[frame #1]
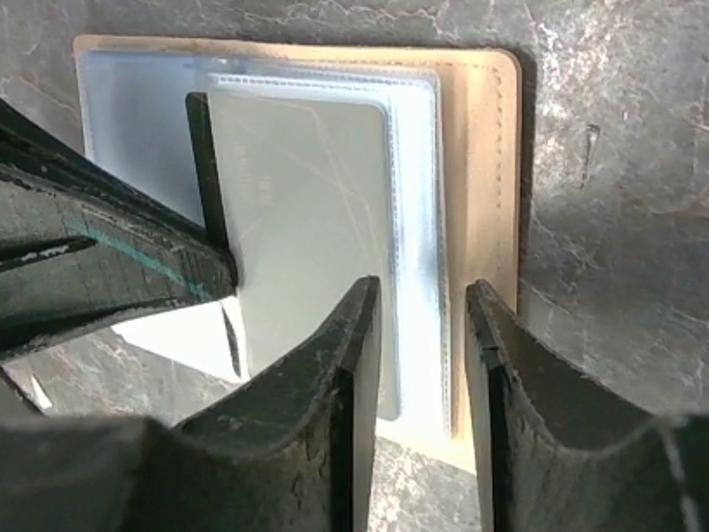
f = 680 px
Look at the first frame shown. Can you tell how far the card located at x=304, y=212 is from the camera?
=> 6.7 inches.
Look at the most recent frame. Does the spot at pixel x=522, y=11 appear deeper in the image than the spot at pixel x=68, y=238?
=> No.
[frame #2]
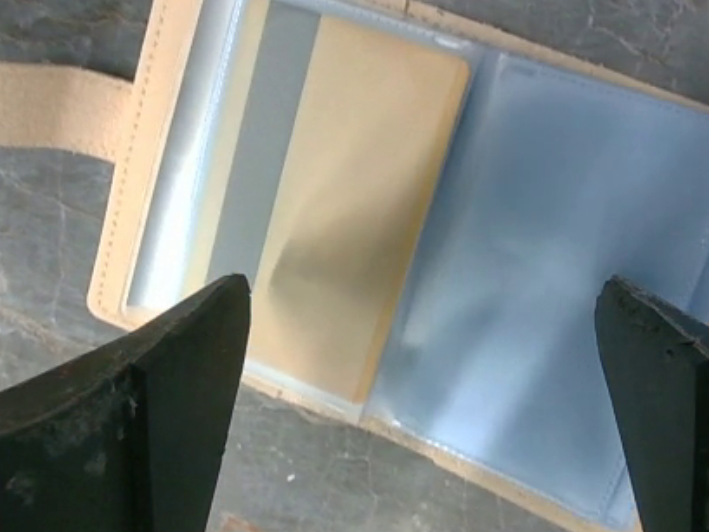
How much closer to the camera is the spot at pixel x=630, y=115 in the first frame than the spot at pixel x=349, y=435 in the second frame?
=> 2.5 inches.
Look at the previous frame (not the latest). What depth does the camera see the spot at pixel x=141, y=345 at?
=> 9.7 inches.
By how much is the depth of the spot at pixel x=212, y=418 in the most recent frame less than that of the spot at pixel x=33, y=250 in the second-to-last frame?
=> 1.6 inches.
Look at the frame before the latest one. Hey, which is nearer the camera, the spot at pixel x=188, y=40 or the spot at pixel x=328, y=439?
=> The spot at pixel x=328, y=439.
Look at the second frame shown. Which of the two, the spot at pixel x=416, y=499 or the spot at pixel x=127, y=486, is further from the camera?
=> The spot at pixel x=416, y=499.
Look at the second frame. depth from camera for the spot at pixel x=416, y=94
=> 5.8 inches.
